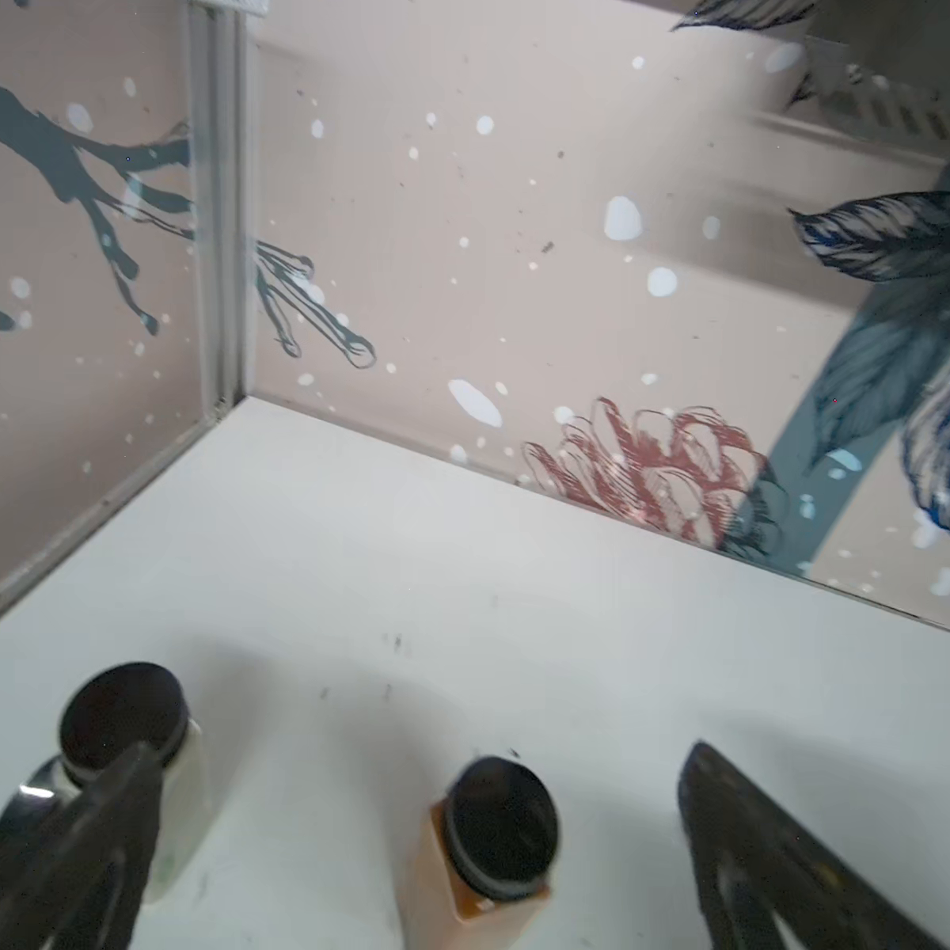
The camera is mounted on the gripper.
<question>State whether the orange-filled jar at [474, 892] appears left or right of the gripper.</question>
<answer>right</answer>
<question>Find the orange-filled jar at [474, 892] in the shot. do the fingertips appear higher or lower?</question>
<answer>higher</answer>
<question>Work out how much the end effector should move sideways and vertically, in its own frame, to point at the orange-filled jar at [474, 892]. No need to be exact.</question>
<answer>right: 2 centimetres and down: 12 centimetres</answer>
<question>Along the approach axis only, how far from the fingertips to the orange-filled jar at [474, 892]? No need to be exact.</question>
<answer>4 centimetres</answer>
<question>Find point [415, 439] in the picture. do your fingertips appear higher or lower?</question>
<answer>lower</answer>
